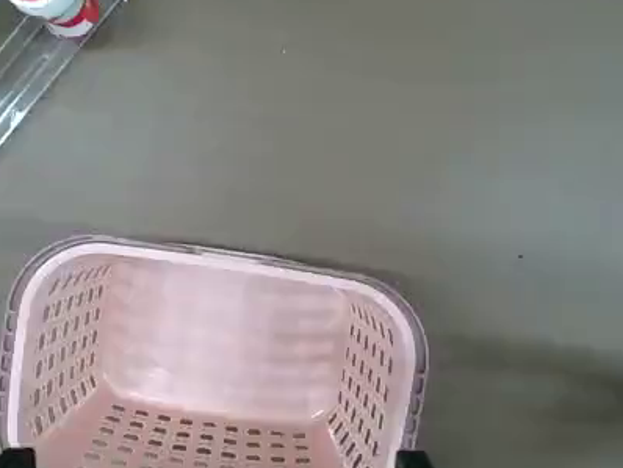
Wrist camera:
**How far is pixel (331, 417) from where the picture was taken, in m? Return JSON.**
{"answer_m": 0.586}

**What is the depth value of pixel (238, 356), in m? Return JSON.**
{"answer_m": 0.591}

**What depth would a depth sensor at the camera report for pixel (376, 180), in m? Return JSON.**
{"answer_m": 0.599}

